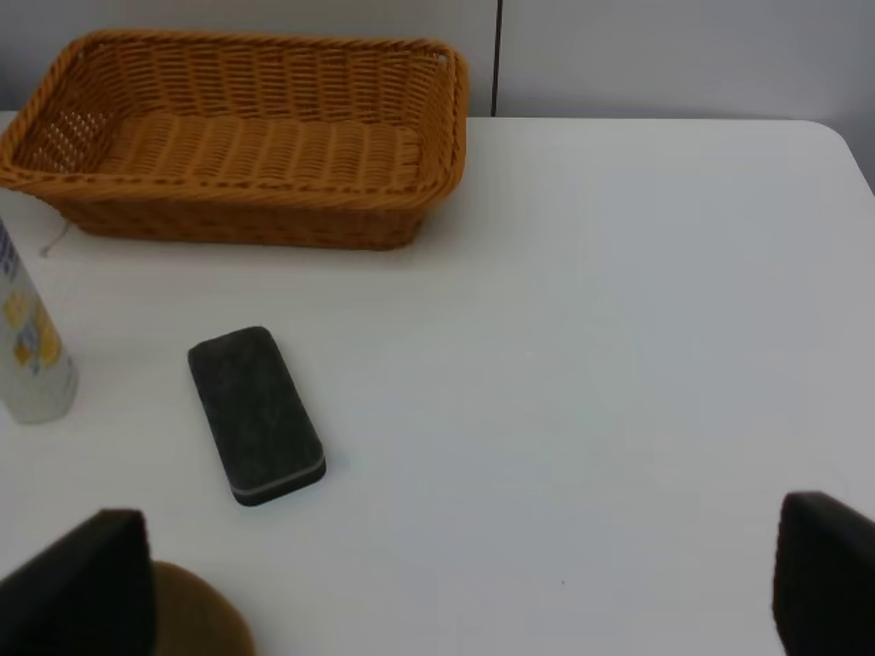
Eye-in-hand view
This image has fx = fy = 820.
From the camera's perspective, if the gripper moves sideways to knock the eraser aside, is the gripper side closest to the eraser its left or right?

left

Measuring in pixels up from the bottom edge of the photo, is the eraser at a lesser height than the kiwi?

no

Sliding the eraser straight sideways out of the frame, which way is the longer trip, right or left?

right

